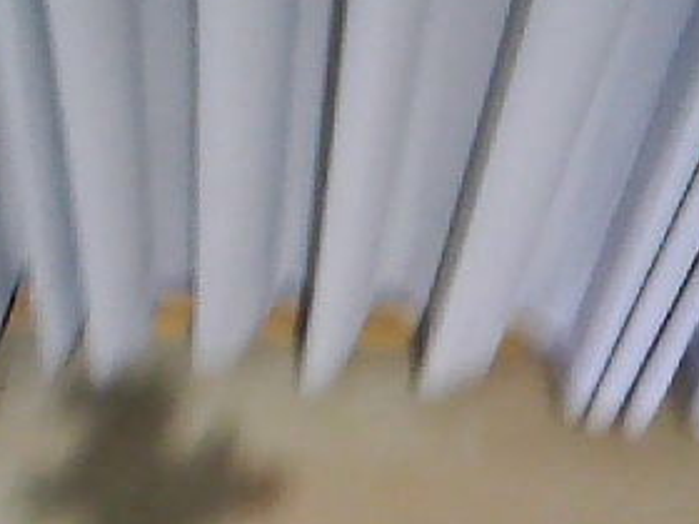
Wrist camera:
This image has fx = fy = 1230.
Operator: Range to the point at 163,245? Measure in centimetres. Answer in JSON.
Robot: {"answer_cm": 116.0}
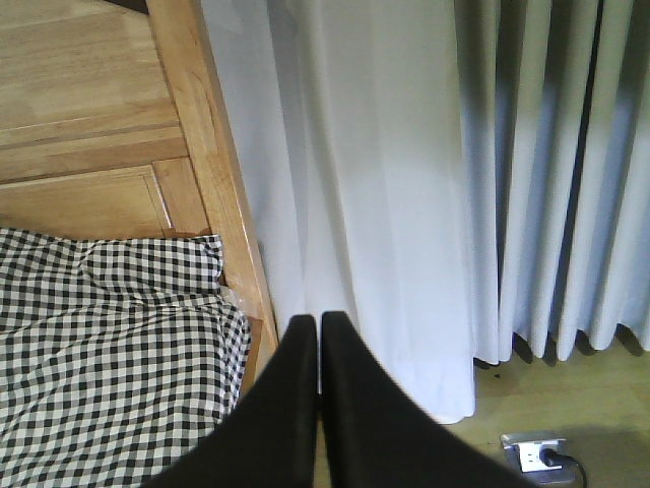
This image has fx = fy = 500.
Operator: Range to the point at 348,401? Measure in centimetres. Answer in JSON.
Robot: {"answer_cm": 8.0}
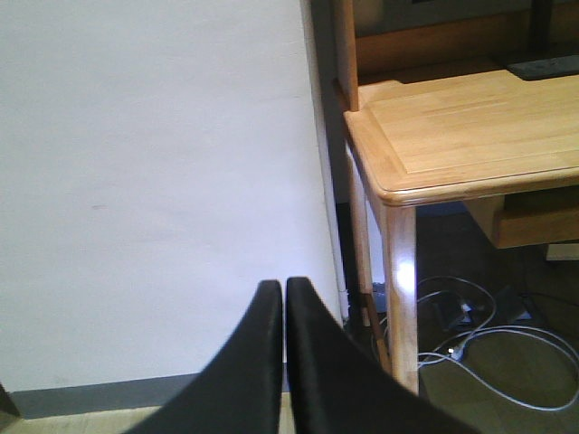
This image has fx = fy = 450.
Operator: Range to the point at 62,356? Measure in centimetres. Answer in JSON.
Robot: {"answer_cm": 111.9}
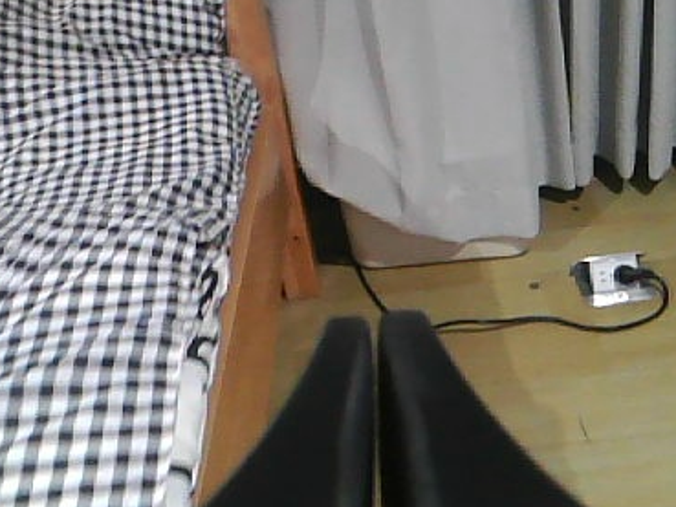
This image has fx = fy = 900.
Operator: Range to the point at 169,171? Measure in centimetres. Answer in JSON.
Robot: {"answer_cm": 103.8}
